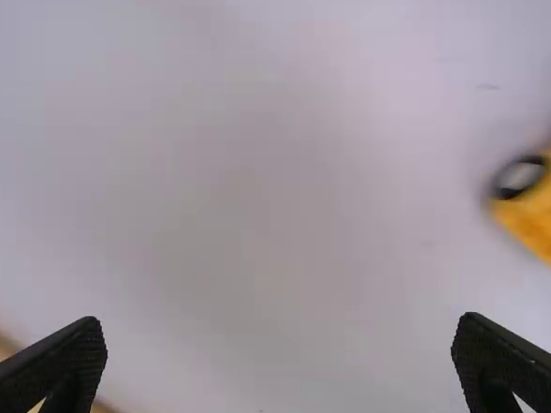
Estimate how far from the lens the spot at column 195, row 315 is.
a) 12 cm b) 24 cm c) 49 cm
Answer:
b
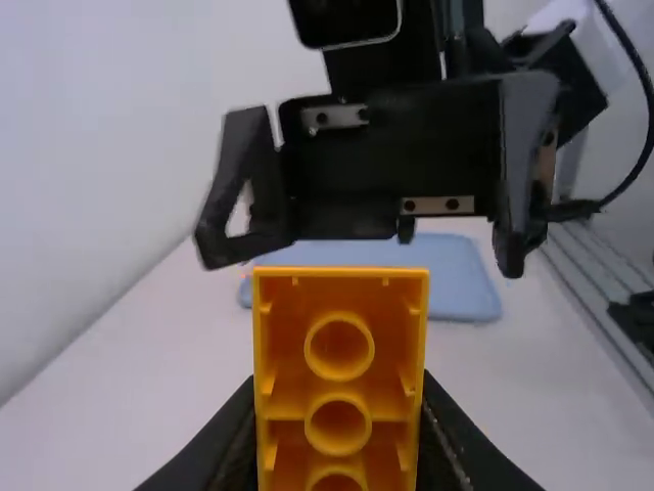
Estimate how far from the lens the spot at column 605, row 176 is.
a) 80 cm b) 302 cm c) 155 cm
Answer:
a
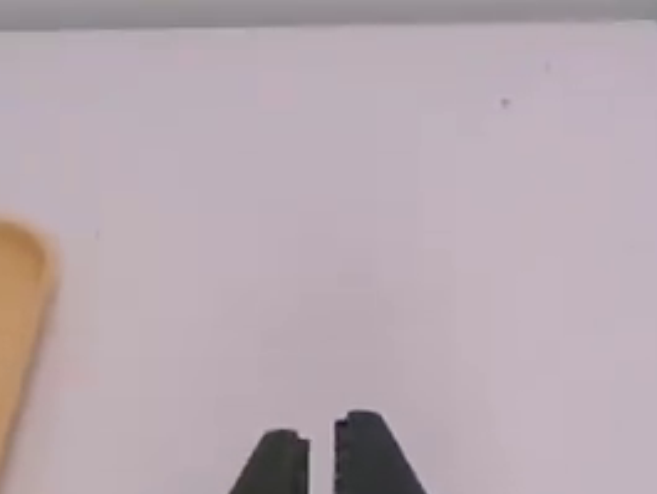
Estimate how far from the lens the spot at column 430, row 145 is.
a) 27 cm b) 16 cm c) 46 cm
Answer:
c
